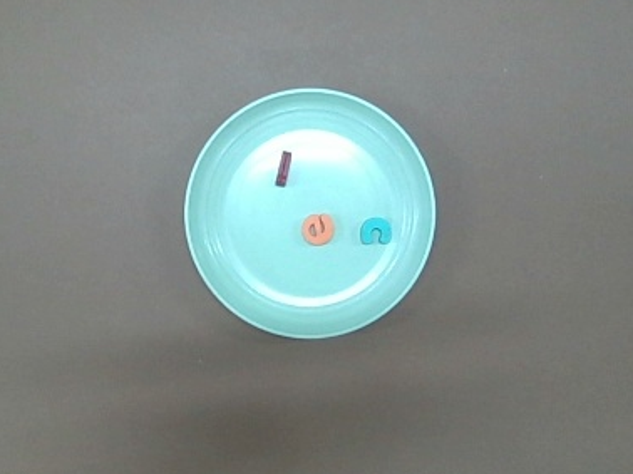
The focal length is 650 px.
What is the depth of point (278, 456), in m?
0.56
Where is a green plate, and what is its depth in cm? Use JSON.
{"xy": [355, 170], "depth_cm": 52.7}
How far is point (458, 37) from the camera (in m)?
0.52
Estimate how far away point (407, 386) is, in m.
0.55
